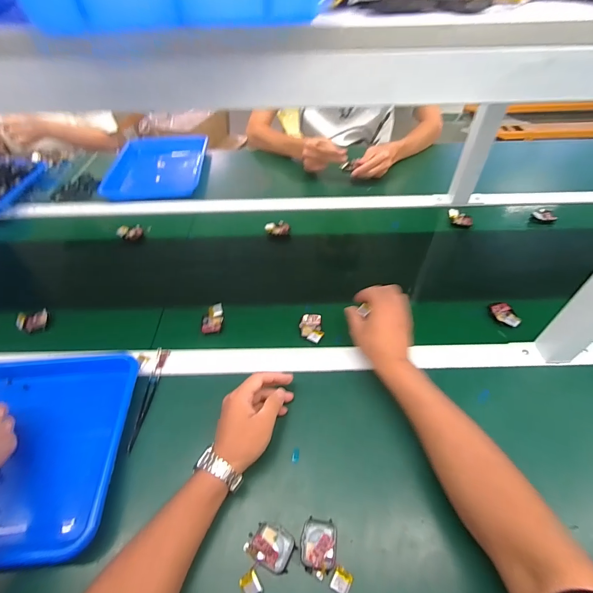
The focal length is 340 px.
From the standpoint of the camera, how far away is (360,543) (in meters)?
0.377

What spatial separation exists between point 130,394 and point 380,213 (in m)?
0.633

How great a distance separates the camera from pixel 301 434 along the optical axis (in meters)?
0.461

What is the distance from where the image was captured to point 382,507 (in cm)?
40.3

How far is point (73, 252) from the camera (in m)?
1.297

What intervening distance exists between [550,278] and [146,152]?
1.101 m

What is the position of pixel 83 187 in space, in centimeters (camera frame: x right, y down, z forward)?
(-55.3, -28.4, 87.6)

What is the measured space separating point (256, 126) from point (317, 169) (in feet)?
0.963

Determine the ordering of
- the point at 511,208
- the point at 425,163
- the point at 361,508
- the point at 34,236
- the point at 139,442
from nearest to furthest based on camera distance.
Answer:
the point at 361,508 < the point at 139,442 < the point at 511,208 < the point at 34,236 < the point at 425,163

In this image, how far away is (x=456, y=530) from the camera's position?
37.2 cm

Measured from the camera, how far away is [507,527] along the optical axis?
0.316 m

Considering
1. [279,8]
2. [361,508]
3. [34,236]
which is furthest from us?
[34,236]

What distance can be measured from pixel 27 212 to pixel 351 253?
3.201 feet

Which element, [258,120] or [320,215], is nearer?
[320,215]

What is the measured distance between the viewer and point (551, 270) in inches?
28.27

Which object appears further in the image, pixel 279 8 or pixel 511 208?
pixel 511 208

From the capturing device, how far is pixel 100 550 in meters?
0.385

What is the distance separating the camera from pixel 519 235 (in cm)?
77.0

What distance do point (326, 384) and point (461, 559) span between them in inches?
9.64

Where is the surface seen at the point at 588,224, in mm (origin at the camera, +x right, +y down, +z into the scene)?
(592, -146, 684)

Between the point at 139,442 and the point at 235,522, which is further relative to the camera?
the point at 139,442

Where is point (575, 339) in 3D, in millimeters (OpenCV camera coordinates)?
(392, 60, 475)

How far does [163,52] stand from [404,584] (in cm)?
53.1
